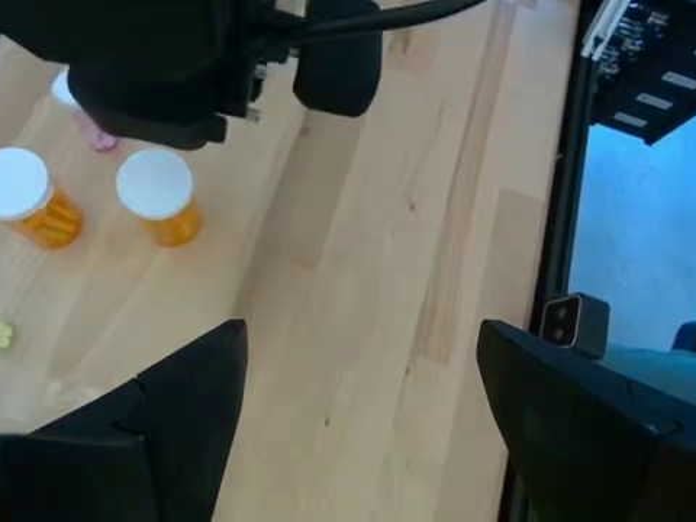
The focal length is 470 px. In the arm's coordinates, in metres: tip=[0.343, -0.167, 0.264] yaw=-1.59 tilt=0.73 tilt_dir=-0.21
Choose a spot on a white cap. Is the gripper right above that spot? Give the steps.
White cap: at (154, 179)
Spot straight below the gripper: (273, 415)
Offset right in the image ≈ -0.086 m
Offset up in the image ≈ 0.129 m
Image right, in the arm's axes = (cos(yaw), sin(yaw)) = (cos(-1.59), sin(-1.59)) = (-0.019, -1.000)
Image up, in the arm's axes = (-sin(yaw), cos(yaw)) = (1.000, -0.019)
Move = offset right * image right + offset up * image up = -0.086 * (-0.019, -1.000) + 0.129 * (1.000, -0.019) = (0.131, 0.084) m
Goal = tip + move = (0.343, -0.167) + (0.131, 0.084) = (0.474, -0.083) m
Distance to move = sqrt(0.131^2 + 0.084^2) = 0.156 m
Lined up (within 0.02 m)? 0.156 >= 0.02, so no
